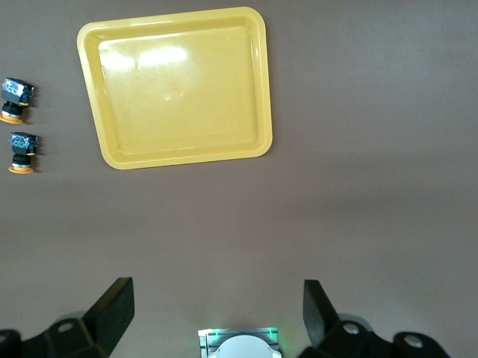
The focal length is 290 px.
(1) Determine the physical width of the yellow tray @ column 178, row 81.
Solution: 33.4 centimetres
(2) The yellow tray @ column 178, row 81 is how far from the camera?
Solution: 55.0 centimetres
